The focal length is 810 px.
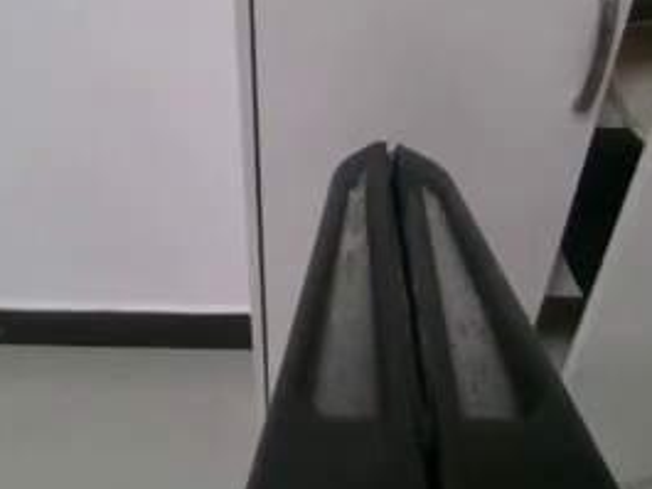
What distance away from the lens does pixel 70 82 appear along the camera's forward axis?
85.0cm

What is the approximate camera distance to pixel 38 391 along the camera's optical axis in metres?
1.09

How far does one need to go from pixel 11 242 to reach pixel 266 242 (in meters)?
0.53

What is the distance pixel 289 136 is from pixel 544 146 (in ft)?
0.60

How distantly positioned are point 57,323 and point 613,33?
85.0 centimetres

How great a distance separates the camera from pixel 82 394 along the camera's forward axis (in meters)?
1.09

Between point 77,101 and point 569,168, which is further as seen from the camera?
point 77,101

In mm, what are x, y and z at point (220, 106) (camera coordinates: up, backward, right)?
(151, -873, -117)

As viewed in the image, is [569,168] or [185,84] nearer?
[569,168]

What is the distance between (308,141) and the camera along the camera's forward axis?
0.56 meters

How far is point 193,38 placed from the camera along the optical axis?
2.673ft

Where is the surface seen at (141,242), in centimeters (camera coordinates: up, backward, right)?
(0.4, -101.4, -23.3)

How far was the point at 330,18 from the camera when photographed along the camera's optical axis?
497 mm

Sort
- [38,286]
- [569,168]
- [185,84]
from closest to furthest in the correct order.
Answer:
1. [569,168]
2. [185,84]
3. [38,286]

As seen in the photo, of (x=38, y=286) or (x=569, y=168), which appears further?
(x=38, y=286)

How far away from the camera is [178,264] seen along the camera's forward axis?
104.3 centimetres

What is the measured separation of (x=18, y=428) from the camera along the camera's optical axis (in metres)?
1.05

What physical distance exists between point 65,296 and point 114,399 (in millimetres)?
153

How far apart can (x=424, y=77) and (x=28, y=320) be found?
0.77 m

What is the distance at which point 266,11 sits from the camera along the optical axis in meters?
0.49

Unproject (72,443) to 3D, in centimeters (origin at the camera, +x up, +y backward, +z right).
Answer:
(-25.4, -104.2, -32.6)

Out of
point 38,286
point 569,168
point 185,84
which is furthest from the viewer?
point 38,286

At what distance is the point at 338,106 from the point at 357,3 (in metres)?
0.08
